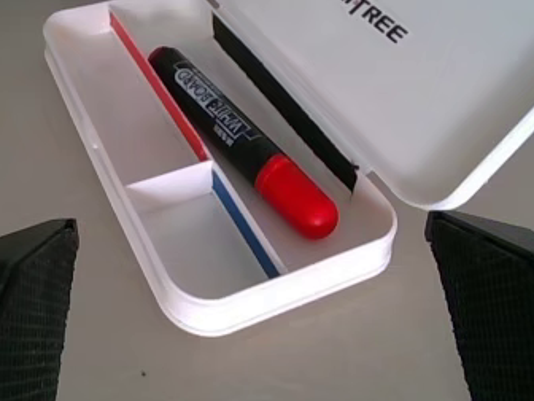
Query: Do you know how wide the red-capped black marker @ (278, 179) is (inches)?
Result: 0.6 in
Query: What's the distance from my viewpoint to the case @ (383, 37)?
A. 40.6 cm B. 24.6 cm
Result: B
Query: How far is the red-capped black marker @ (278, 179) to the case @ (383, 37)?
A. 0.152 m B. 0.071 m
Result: B
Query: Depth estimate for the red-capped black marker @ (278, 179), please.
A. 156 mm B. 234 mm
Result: B
